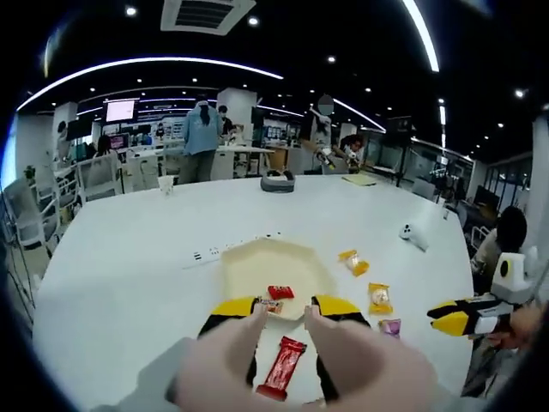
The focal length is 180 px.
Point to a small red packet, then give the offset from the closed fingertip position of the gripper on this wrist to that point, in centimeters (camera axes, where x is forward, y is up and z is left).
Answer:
(280, 291), offset (16.1, -8.3, 0.0)

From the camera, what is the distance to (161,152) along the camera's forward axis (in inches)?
79.37

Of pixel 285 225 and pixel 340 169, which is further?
pixel 340 169

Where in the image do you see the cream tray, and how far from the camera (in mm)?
[248,266], 354 mm

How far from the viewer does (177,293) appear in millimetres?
259

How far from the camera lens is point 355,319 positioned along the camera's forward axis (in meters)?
0.07

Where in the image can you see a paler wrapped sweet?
(270, 305)

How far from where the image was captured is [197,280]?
0.30 m

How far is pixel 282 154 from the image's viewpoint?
446.9 cm

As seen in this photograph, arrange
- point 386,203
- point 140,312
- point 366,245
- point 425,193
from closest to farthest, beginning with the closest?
point 140,312
point 366,245
point 386,203
point 425,193

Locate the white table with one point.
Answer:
(112, 257)

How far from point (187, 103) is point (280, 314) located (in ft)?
22.19

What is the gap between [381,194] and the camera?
112.5cm

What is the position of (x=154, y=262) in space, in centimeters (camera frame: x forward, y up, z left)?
(31.2, -10.8, 27.3)

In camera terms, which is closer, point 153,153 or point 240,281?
point 240,281

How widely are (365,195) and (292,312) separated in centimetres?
95.5

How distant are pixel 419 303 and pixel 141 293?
55.8 cm

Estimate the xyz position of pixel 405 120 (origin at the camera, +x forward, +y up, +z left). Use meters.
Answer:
(1.380, 0.949, -1.286)

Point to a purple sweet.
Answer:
(389,326)

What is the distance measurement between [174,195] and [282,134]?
18.106 ft

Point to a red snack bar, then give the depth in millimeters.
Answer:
(281, 367), 163 millimeters

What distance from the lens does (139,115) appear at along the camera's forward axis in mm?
3885

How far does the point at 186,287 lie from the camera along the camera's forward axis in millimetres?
277
